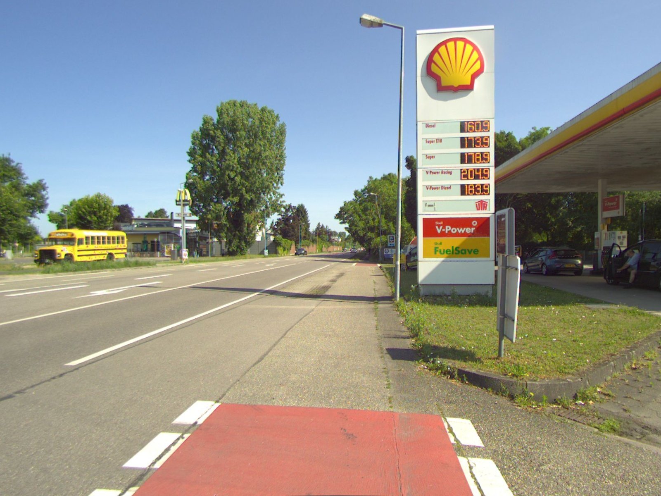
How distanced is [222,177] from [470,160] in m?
58.8

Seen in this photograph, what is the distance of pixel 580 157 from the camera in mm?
16750

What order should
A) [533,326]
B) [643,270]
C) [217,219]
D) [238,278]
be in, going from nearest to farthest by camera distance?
[533,326]
[643,270]
[238,278]
[217,219]

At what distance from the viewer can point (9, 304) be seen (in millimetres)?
9030

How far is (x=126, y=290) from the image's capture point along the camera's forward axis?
1211 centimetres

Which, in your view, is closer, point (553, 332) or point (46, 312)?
point (553, 332)

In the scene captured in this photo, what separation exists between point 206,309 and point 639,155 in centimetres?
1791

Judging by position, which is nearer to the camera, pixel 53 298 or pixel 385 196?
pixel 53 298

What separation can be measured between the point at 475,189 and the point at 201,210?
66634mm

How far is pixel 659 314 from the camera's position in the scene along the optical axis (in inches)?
300

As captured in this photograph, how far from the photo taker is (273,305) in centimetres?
985

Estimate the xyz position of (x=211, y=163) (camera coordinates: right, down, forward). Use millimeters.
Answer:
(-19116, -13023, 65815)

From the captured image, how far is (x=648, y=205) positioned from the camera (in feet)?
105

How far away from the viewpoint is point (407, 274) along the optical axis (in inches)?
710

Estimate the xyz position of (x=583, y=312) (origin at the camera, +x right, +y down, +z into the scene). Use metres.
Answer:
(5.03, 1.24, 7.98)

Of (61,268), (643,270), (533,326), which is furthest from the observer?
(61,268)

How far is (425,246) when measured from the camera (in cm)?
1100

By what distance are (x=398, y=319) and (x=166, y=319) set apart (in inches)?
173

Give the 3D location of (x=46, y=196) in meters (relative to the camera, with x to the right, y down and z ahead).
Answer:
(-48.58, -8.46, 70.95)

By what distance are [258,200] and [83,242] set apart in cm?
3794

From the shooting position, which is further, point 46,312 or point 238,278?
point 238,278

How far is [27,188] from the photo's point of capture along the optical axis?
70227mm

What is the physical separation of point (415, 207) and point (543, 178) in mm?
14427
